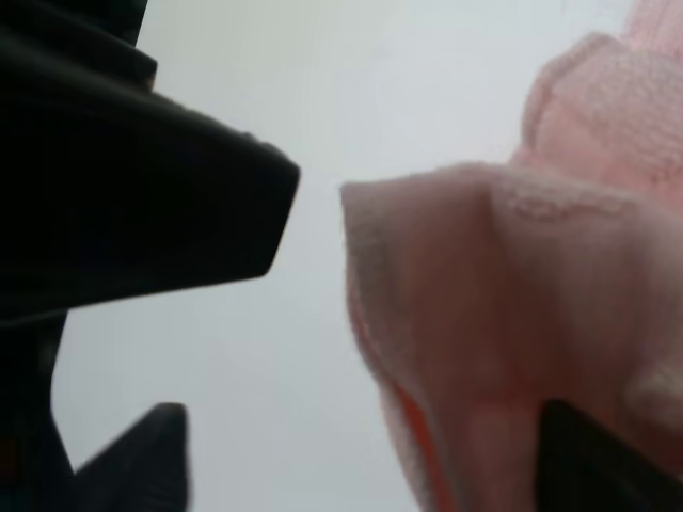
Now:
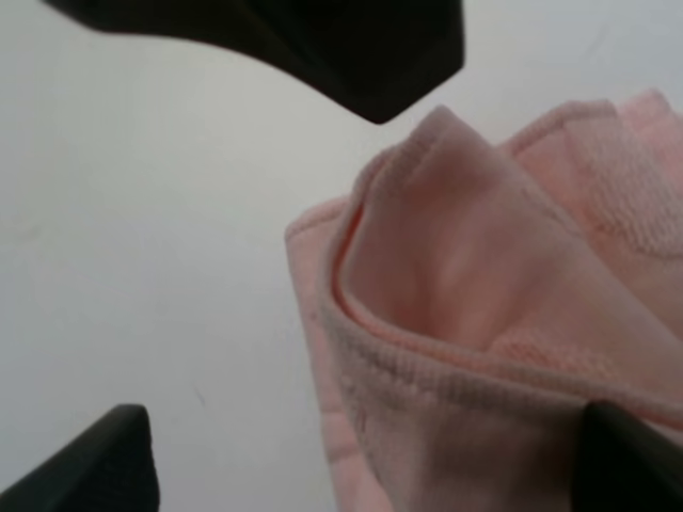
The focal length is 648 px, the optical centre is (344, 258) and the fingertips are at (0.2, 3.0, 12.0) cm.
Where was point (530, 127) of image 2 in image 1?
[525, 116]
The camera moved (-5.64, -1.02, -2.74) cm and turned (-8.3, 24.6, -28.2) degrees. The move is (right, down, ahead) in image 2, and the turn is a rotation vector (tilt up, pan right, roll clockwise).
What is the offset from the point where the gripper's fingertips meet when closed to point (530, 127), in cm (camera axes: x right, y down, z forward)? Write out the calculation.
Same point in image 1: (525, 116)
Lens distortion: small
Without the rotation = (525, 116) rotated by (8.3, -24.6, 28.2) degrees = (322, 61)
Parallax in x = 322 - 530 = -208 px
Pixels from centre = 322 - 344 = -22 px
Depth = (focal length * move right - pixels from centre * move ahead) / parallax = (648 * (-5.64) - (-22) * (-2.74)) / (-208) = (-3654.72 - 60.28) / (-208) = -3715 / (-208) = 17.9 cm
Right of the camera = (x - centre x) * depth / focal length = (530 - 344) * 17.9 / 648 = 5.1 cm
Down from the camera = (y - centre y) * depth / focal length = (127 - 258) * 17.9 / 648 = -3.6 cm
Offset = (right, down, depth) - fingertips = (5.1, -3.6, 17.9) - (0.2, 3.0, 12.0) = (4.9, -6.6, 5.9) cm
Is that point where the fingertips would close? no
